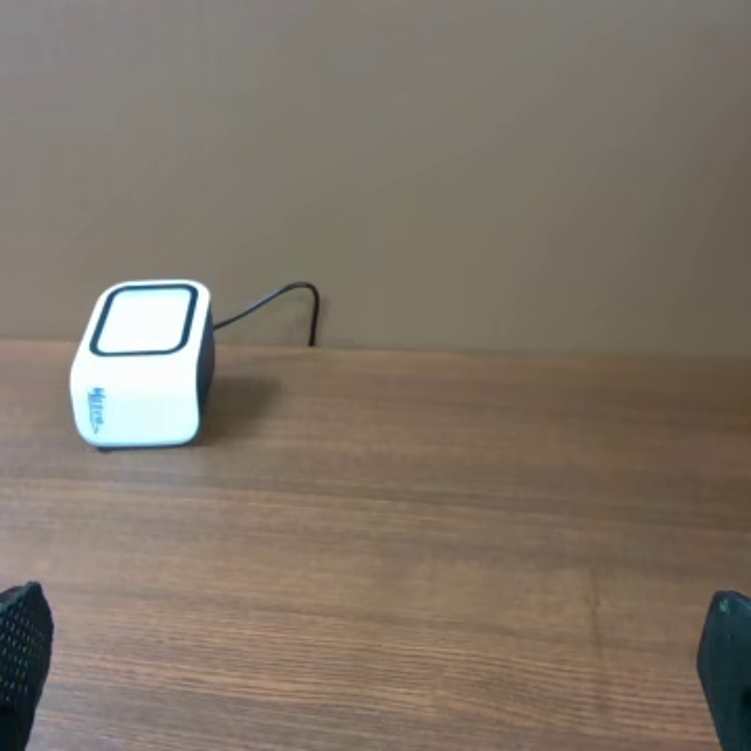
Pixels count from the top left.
the small white box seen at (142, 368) side relative to gripper (left/right): left
